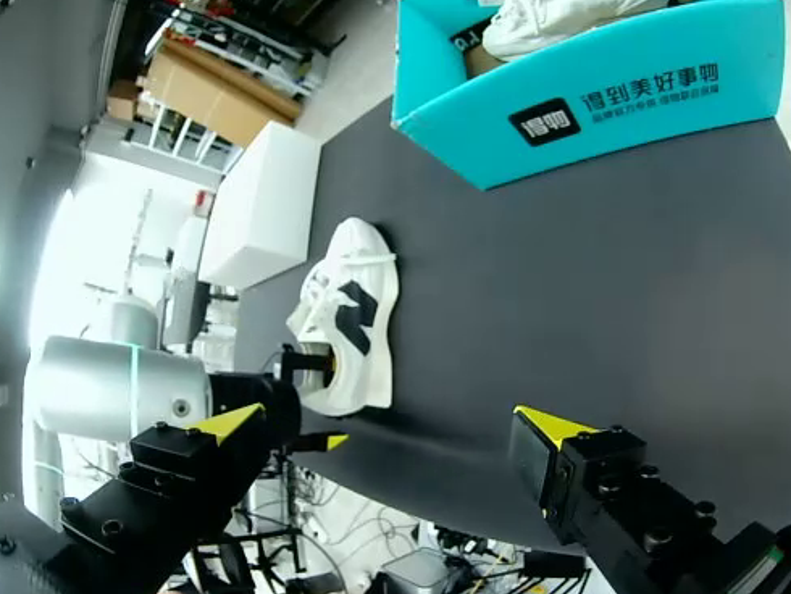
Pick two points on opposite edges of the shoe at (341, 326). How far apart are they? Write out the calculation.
True size ≈ 28.0 cm
Endpoints: (336, 416), (348, 219)
Size in pixels = √((348 - 336)² + (416 - 219)²) = 197 px
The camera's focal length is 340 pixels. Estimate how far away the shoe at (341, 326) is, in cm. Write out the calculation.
Depth = focal length × true size / size in pixels = 340 × 28.0 / 197 = 48.3 cm
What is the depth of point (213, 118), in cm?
294.6
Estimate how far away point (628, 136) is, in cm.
25.1
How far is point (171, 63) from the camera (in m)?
2.194
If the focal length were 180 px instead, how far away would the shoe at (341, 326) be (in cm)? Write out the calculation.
Depth = focal length × true size / size in pixels = 180 × 28.0 / 197 = 25.6 cm
